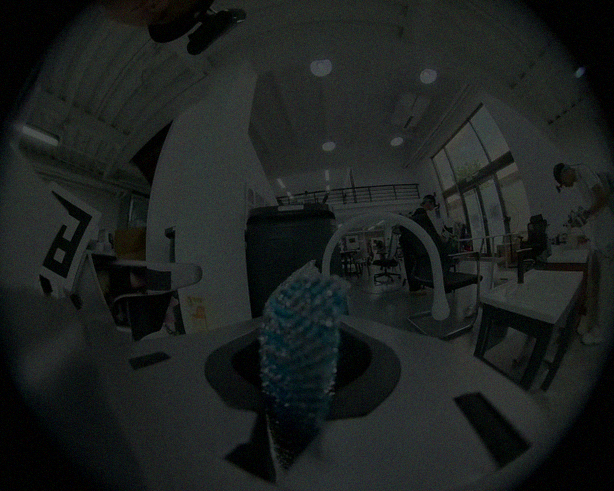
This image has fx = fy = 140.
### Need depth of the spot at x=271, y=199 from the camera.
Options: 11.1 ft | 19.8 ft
11.1 ft

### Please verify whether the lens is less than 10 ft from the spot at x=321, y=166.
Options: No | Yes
No

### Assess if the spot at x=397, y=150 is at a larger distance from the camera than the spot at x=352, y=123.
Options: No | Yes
Yes

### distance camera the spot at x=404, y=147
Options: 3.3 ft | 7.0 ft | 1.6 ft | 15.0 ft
15.0 ft

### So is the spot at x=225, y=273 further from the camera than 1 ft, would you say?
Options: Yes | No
Yes

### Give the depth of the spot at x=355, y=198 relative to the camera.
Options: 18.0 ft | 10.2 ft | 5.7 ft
18.0 ft

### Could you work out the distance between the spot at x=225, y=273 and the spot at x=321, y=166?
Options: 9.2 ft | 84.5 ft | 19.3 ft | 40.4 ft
19.3 ft

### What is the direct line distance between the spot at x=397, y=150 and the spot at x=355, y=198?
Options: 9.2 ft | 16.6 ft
9.2 ft

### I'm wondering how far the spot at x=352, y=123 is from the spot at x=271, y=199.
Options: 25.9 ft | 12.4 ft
12.4 ft

